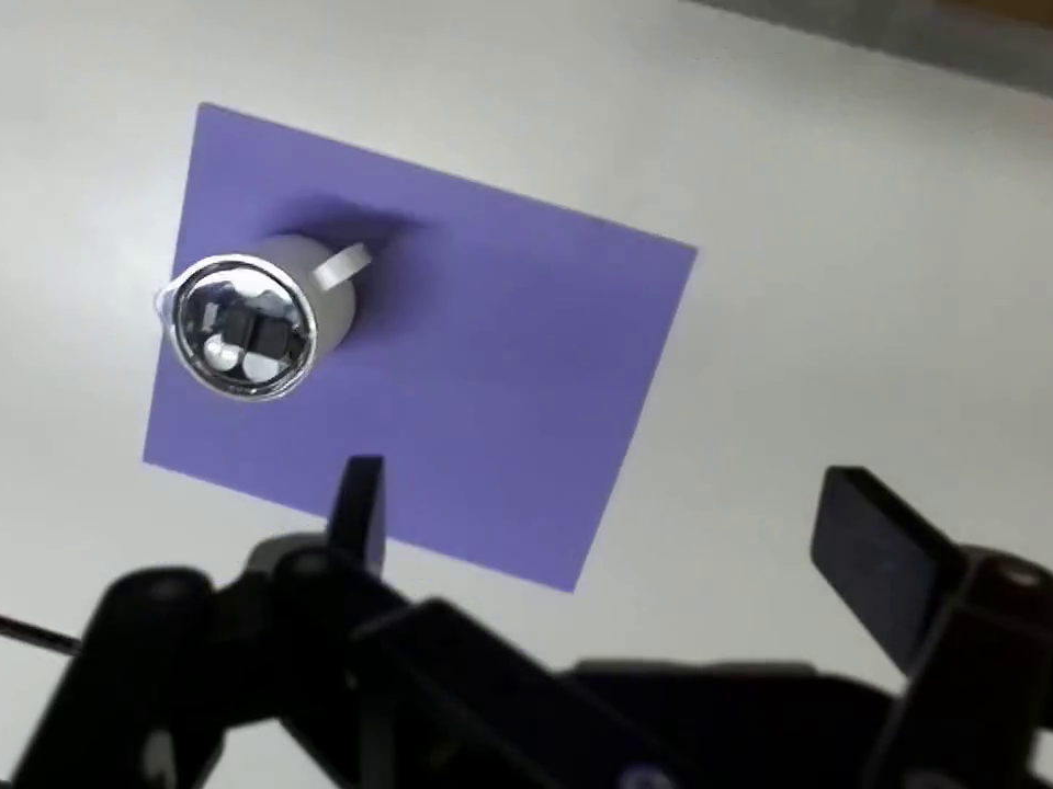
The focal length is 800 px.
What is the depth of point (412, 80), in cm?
49.3
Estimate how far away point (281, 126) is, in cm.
50.9
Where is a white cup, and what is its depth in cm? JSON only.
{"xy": [325, 300], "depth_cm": 46.4}
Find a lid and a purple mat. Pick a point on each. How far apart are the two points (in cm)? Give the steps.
Lid: pixel (242, 294), depth ~ 45.4 cm
Purple mat: pixel (504, 350), depth ~ 53.9 cm
Gap across the image ~ 15.5 cm
Depth gap = 53.9 - 45.4 = 8.5 cm
Distance = sqrt(gap across the image**2 + depth gap**2) = sqrt(15.5**2 + 8.5**2) = 17.7 cm
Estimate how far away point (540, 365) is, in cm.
54.0
